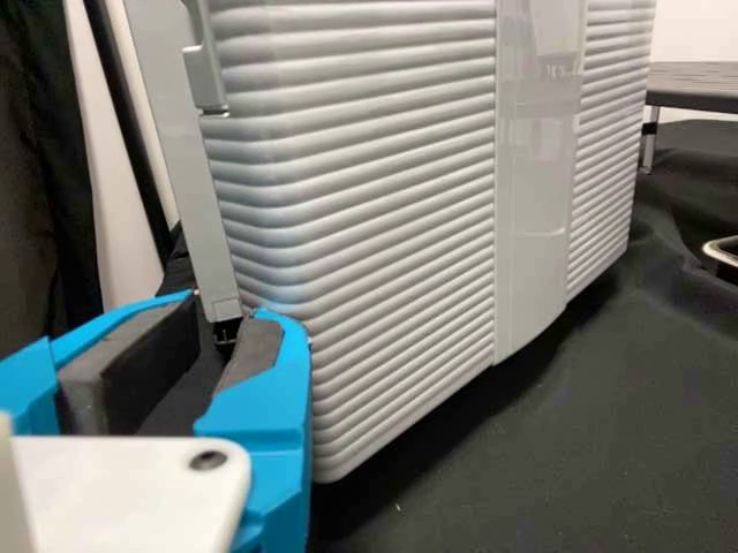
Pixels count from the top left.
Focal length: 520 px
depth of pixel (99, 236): 38.3 inches.
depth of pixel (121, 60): 35.0 inches.
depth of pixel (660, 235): 17.3 inches.
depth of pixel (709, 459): 9.9 inches.
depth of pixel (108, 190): 37.7 inches.
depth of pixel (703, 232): 20.3 inches.
